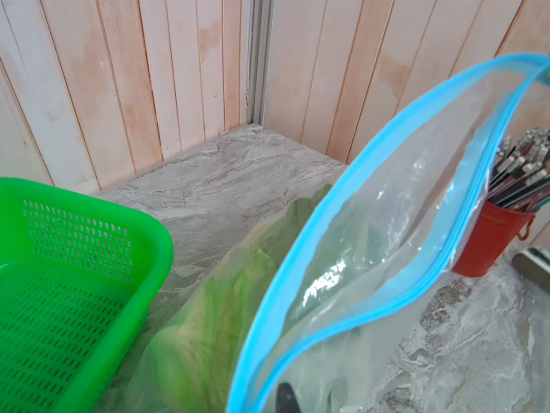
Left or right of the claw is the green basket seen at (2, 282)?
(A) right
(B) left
B
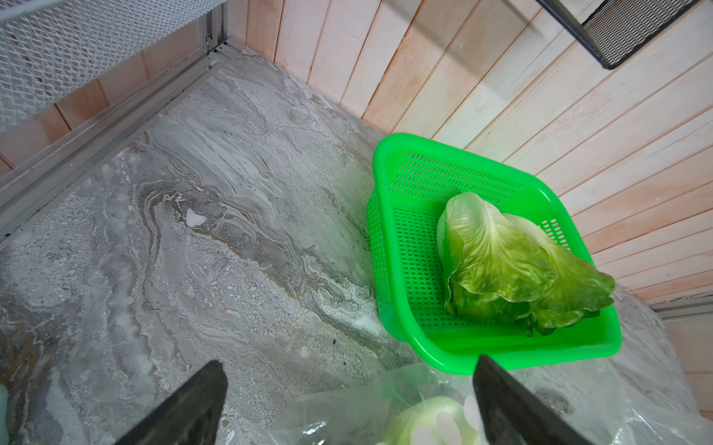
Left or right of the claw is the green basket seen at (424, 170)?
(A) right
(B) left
A
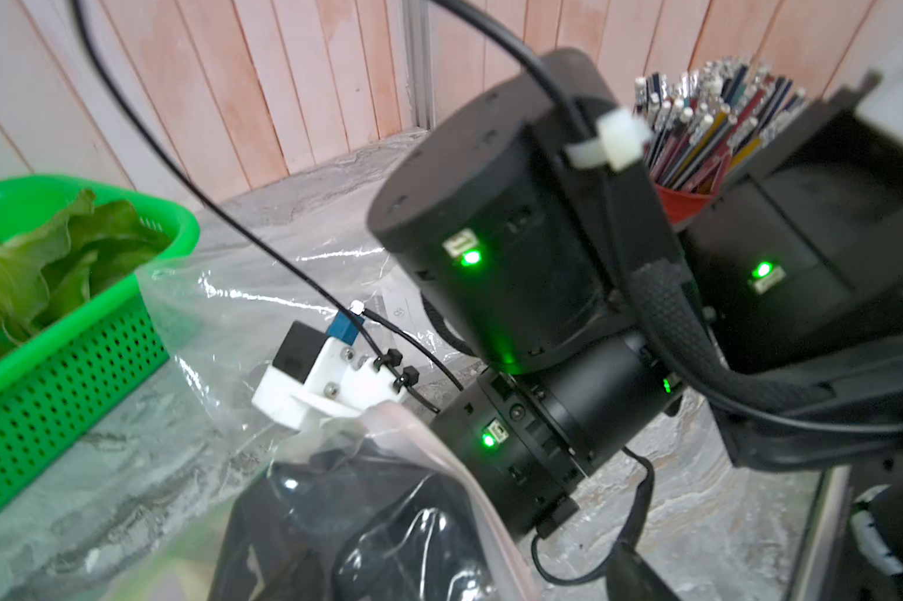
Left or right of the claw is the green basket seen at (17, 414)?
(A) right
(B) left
B
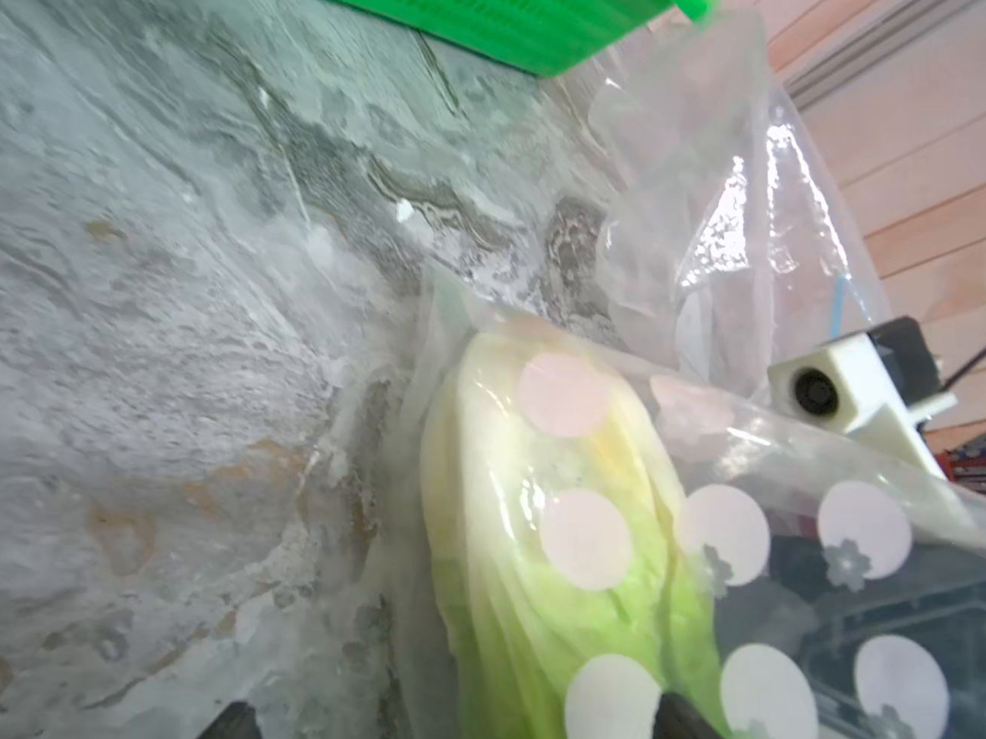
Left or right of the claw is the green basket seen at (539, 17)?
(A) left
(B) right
B
